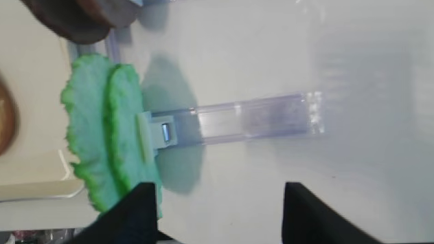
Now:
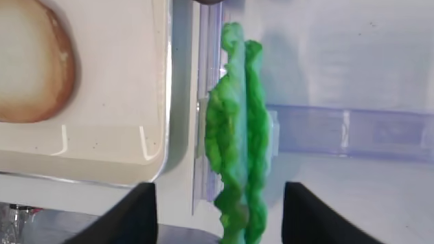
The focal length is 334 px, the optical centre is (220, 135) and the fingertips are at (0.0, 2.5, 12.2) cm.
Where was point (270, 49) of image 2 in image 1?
[158, 69]
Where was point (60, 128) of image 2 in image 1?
[8, 161]
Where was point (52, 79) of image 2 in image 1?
out of view
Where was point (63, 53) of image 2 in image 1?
[0, 100]
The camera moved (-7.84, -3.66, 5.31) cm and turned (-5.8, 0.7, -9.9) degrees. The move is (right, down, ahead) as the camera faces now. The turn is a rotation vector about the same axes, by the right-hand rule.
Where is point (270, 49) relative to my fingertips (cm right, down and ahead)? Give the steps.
In image 1: (158, 69)
Lens distortion: small
With the camera's turn undone = (158, 69) rotated by (5.8, -0.7, 9.9) degrees = (168, 23)
Parallax in x = 168 − 270 = -102 px
Pixels from centre = 168 − 220 = -52 px
Depth = (focal length × move right − pixels from centre × move ahead) ÷ parallax = (334 × (-7.84) − (-52) × 5.31) ÷ (-102) = (-2618.56 − (-276.12)) ÷ (-102) = -2342.44 ÷ (-102) = 23.0 cm
Right of the camera = (x − centre x) × depth ÷ focal length = (270 − 220) × 23.0 ÷ 334 = 3.4 cm
Down from the camera = (y − centre y) × depth ÷ focal length = (49 − 135) × 23.0 ÷ 334 = -5.9 cm
Offset = (right, down, depth) − fingertips = (3.4, -5.9, 23.0) − (0.0, 2.5, 12.2) = (3.4, -8.4, 10.8) cm
Between the fingers? no
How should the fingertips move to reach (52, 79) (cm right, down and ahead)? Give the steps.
In image 1: out of view, so can't triangulate
Depth by eye ≈ 24.7 cm
Right of the camera = (x − centre x) × depth ÷ focal length = (52 − 220) × 24.7 ÷ 334 = -12.4 cm
Down from the camera = (y − centre y) × depth ÷ focal length = (79 − 135) × 24.7 ÷ 334 = -4.1 cm
Offset = (right, down, depth) − fingertips = (-12.4, -4.1, 24.7) − (0.0, 2.5, 12.2) = (-12.4, -6.6, 12.5) cm
Between the fingers? no
